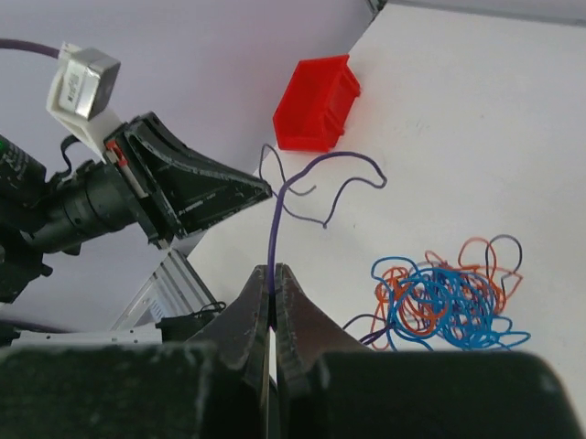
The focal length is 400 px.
<question>Estimate the extra distance from the camera to the spot at pixel (x=235, y=227) compared with the spot at pixel (x=389, y=208). [cm]</question>
<answer>17.8 cm</answer>
<question>Could you estimate how far the spot at pixel (x=377, y=345) is from the camera, in cm?</question>
<answer>54.7 cm</answer>
<question>Tell me the distance between the spot at pixel (x=73, y=362) and the spot at pixel (x=359, y=278). [cm]</question>
<answer>59.2 cm</answer>
<question>Distance of the spot at pixel (x=359, y=278) from camera < 100 cm?</question>
<answer>yes</answer>
<question>Could you work out the distance between the spot at pixel (x=377, y=345) and the spot at pixel (x=235, y=227), in cm?</question>
<answer>38.2 cm</answer>
<question>Along the camera's optical axis, how much farther is the spot at pixel (x=223, y=23) than the spot at pixel (x=73, y=362), in cm?</question>
<answer>69.6 cm</answer>
<question>What's the distance to the spot at pixel (x=253, y=228) from the camera position, in cm?</question>
<answer>77.3 cm</answer>
